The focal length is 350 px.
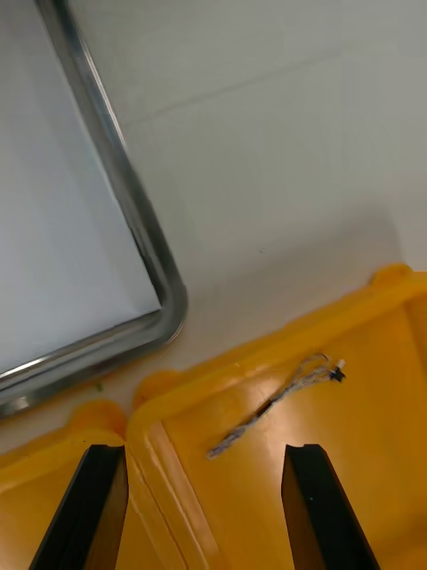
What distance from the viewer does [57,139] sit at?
0.27 metres

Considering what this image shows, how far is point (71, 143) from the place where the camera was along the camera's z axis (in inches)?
10.73

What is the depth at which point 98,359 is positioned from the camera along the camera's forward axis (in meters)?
0.28

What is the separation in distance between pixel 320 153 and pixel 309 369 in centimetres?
20.2

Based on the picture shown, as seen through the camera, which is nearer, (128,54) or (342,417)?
(128,54)

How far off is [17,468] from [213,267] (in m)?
0.21

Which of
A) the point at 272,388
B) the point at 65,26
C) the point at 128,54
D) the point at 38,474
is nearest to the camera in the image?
the point at 38,474

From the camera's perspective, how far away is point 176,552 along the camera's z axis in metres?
0.26

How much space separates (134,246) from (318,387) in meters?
0.22

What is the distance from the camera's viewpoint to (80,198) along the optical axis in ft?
0.91

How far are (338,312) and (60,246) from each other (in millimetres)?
226

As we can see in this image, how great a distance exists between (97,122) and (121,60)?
2.12 inches

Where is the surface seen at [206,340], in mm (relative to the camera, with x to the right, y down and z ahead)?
(1, 50, 315)

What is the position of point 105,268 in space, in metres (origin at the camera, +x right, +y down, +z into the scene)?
(-0.082, -0.013, 0.288)

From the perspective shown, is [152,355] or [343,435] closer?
[152,355]

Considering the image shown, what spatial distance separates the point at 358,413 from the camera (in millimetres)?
355

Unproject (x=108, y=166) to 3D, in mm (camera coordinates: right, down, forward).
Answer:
(-78, -94, 279)

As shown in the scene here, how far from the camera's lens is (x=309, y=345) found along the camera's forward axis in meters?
0.26

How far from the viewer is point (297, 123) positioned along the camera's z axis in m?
0.31

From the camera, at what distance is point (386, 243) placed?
34.4cm

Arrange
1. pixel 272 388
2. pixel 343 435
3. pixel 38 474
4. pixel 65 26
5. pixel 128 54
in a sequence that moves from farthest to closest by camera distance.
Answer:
pixel 343 435 > pixel 272 388 > pixel 128 54 > pixel 65 26 > pixel 38 474

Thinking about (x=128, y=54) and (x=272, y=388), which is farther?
(x=272, y=388)

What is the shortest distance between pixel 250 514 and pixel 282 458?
64mm
